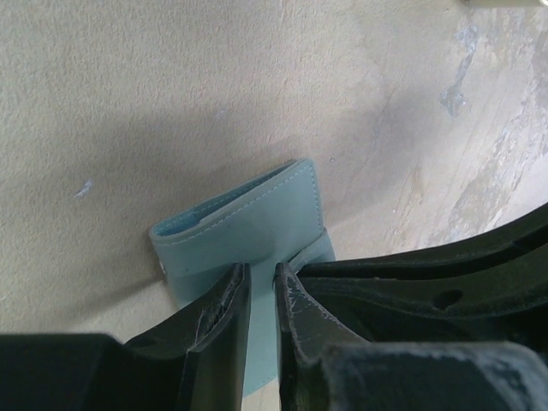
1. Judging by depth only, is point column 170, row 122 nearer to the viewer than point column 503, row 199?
yes
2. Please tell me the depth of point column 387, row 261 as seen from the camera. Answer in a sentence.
Its depth is about 14.5 centimetres.
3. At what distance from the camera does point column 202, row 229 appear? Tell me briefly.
13.7 centimetres.
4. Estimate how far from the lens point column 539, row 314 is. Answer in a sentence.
It's about 8.2 centimetres away.
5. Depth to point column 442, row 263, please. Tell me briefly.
Approximately 12.6 centimetres.
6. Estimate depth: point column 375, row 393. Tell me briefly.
Close to 2.9 centimetres.
